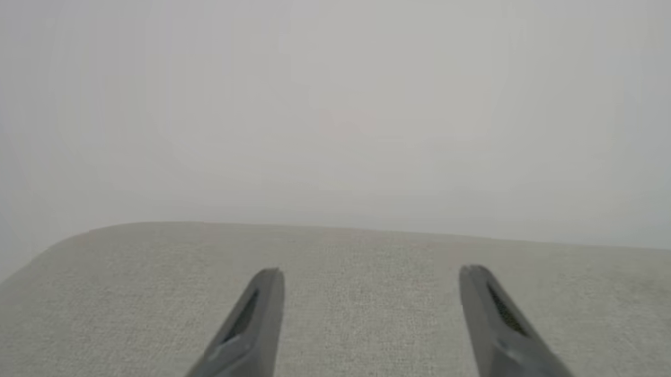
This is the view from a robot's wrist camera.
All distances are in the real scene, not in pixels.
- point (494,118) ↔ point (72,133) distance: 540 mm.
- nearer the camera, point (645,345) or point (366,186): Point (645,345).
- how much farther point (72,133) is than point (211,293): 244 mm.
- distance from point (211,293) to point (524,182): 436 mm.
- point (524,182) depth (from camera): 587 mm.
